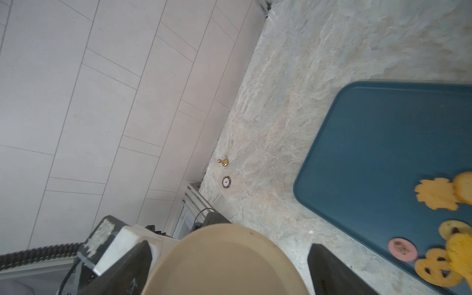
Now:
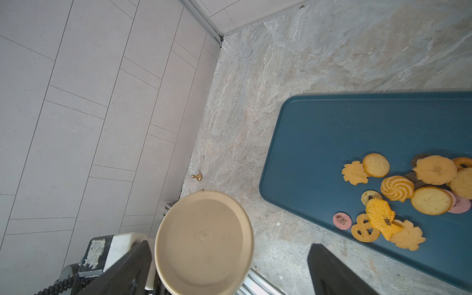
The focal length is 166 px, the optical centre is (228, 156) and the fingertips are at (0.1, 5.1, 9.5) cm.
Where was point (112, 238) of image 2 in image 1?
[121, 229]
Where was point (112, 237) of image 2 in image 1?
[122, 227]
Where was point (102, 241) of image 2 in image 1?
[111, 226]
